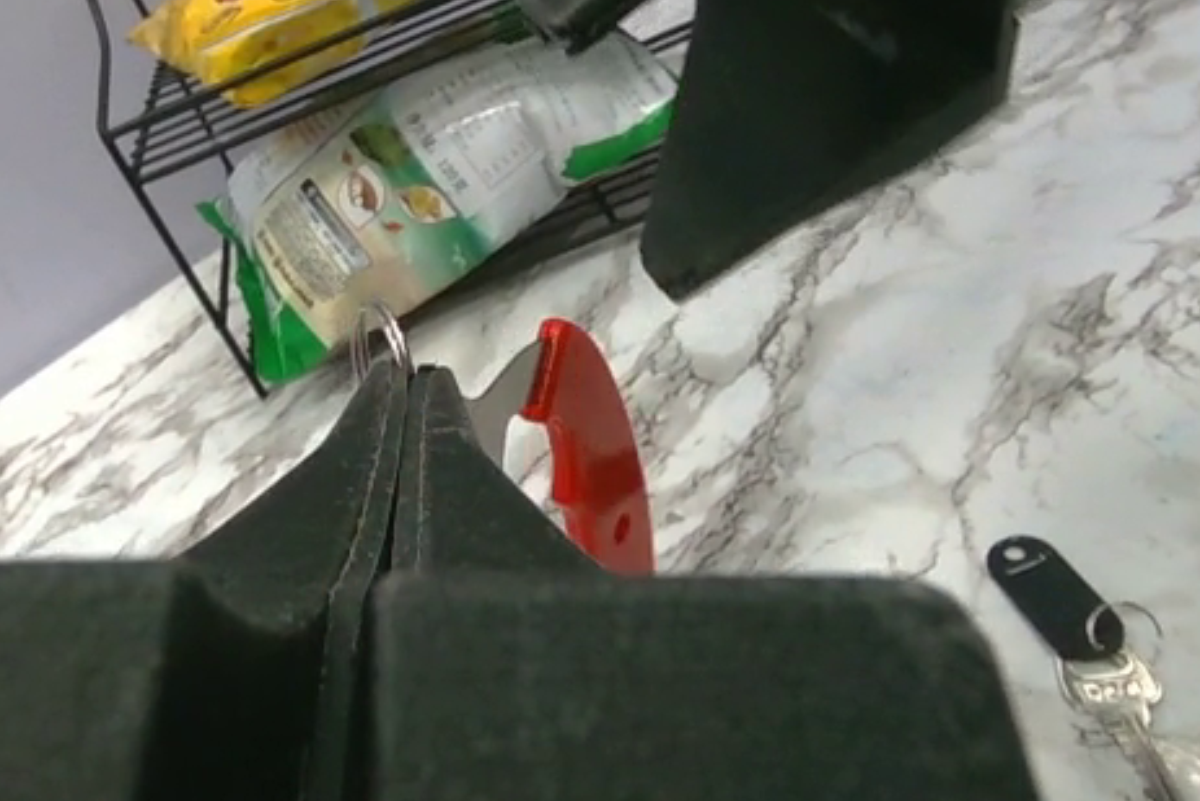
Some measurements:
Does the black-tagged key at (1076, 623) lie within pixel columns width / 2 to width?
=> yes
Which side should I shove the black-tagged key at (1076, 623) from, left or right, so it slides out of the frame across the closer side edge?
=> left
